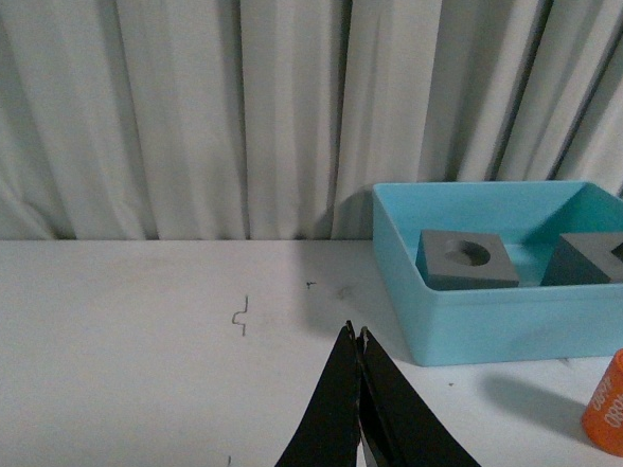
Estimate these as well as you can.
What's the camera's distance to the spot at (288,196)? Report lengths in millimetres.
The spot at (288,196) appears at a camera distance of 579 millimetres.
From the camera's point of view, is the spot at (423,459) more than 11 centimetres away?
No
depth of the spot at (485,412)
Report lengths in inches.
The camera sees the spot at (485,412) at a depth of 14.9 inches.
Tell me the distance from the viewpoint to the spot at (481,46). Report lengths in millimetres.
The camera sees the spot at (481,46) at a depth of 498 millimetres.
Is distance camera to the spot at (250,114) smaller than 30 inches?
Yes
